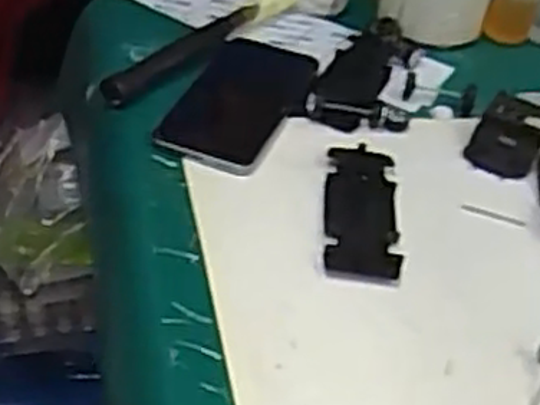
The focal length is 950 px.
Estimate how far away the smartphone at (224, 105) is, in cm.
69.7
